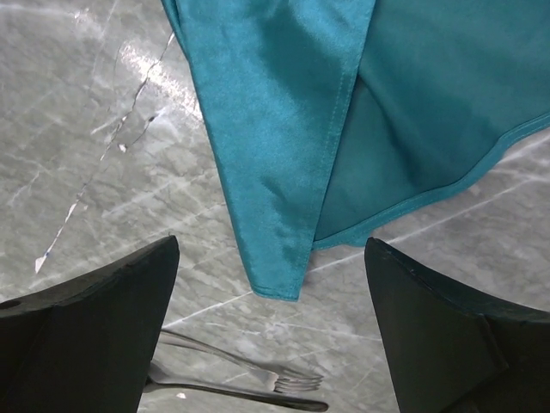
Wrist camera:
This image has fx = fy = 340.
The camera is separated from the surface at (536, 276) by 8.9 in.
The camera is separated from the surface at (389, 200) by 8.2 in.
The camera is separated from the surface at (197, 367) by 12.1 in.
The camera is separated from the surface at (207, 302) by 10.8 in.
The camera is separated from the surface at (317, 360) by 11.2 in.
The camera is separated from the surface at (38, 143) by 9.3 in.
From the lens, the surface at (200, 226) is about 9.7 in away.
